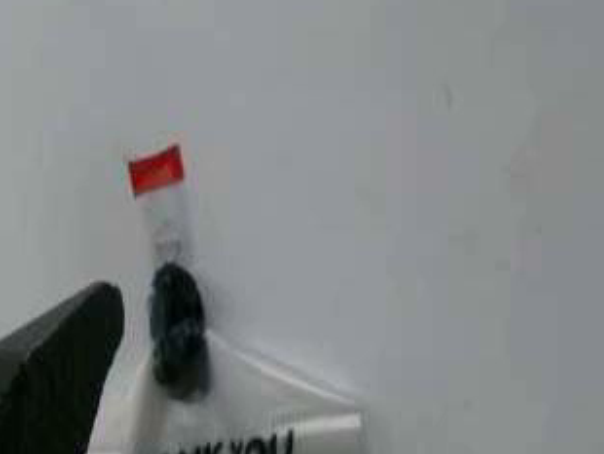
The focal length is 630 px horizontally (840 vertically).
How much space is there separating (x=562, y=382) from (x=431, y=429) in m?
0.120

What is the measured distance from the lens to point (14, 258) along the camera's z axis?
59.6 cm

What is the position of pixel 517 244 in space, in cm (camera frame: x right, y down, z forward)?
(19.0, 1.2, 55.2)

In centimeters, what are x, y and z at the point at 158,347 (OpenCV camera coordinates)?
(-12.8, 8.2, 56.2)

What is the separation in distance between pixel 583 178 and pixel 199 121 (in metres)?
0.342

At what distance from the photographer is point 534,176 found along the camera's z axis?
551mm

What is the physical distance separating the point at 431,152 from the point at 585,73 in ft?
0.464

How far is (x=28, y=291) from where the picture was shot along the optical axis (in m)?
0.594

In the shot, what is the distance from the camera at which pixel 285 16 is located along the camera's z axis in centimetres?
57.0

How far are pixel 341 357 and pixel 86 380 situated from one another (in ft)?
1.538

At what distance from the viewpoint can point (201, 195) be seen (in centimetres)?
57.8

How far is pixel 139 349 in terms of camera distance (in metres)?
0.580

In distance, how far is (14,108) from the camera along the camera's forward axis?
1.951ft

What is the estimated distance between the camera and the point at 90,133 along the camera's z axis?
58.8cm

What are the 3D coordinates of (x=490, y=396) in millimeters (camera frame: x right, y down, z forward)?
(169, 114, 554)

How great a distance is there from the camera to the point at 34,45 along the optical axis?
0.592 meters

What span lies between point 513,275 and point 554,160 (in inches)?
3.26

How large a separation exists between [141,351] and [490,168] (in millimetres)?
338
